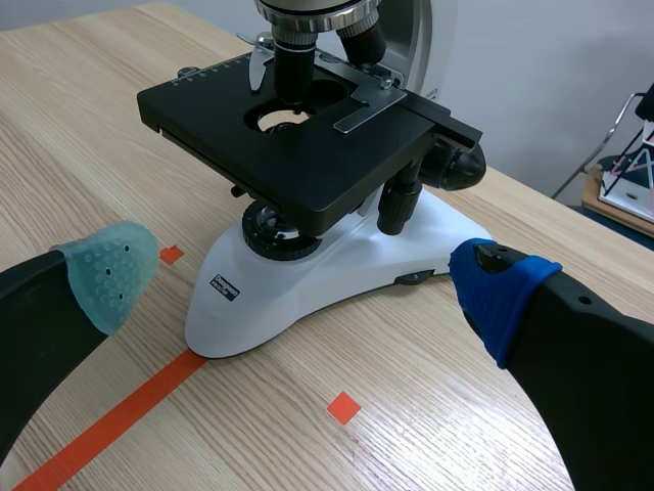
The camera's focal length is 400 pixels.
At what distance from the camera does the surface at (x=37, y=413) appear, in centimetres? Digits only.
27.5

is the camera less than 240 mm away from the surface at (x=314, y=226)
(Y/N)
Y

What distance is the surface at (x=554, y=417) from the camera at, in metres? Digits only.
0.083

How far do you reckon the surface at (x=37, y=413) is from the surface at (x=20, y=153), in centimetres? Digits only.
31.6

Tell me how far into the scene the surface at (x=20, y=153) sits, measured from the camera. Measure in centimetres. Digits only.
44.7

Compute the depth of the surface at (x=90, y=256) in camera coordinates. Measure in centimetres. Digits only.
9.1

